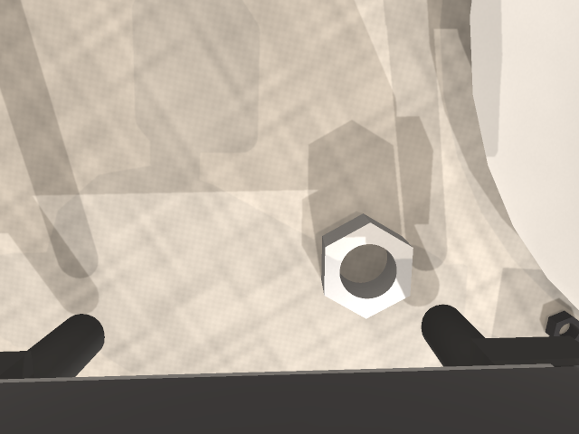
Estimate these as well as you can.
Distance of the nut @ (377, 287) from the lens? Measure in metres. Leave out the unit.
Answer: 0.14
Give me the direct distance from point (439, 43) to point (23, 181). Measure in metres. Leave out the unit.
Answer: 0.13
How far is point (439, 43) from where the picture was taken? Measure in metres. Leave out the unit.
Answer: 0.13
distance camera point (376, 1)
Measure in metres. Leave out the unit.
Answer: 0.13
